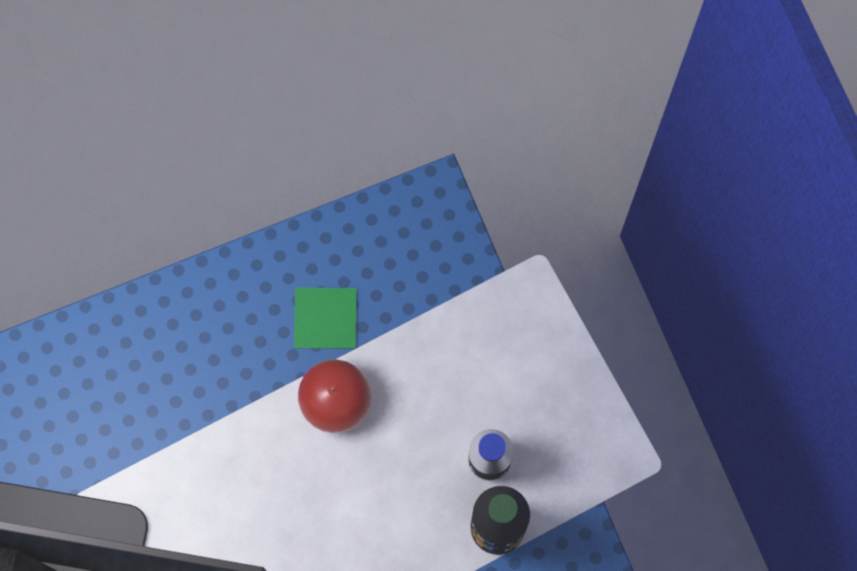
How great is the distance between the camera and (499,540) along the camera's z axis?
220.3cm

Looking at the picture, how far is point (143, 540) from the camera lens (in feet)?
7.629

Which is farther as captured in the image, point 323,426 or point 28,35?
point 28,35

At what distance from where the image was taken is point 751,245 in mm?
2517

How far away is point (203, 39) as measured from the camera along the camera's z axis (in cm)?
340.4

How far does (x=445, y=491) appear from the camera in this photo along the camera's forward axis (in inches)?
92.42

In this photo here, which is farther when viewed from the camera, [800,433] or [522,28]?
[522,28]

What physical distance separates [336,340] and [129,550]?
1.943ft

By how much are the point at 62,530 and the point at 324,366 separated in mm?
353

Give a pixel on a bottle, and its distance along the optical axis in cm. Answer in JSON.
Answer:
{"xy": [490, 455], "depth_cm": 224.8}

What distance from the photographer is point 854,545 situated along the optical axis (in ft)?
8.521

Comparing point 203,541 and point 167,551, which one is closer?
point 167,551

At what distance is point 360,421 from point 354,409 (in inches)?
1.13

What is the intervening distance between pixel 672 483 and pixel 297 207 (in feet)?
2.462

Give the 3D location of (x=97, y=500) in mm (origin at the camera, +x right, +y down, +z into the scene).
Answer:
(-377, 245, 2336)

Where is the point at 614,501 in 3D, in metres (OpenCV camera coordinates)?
(0.294, 0.341, 3.228)

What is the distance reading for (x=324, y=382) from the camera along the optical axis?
229.9cm

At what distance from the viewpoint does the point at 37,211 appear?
3337 mm
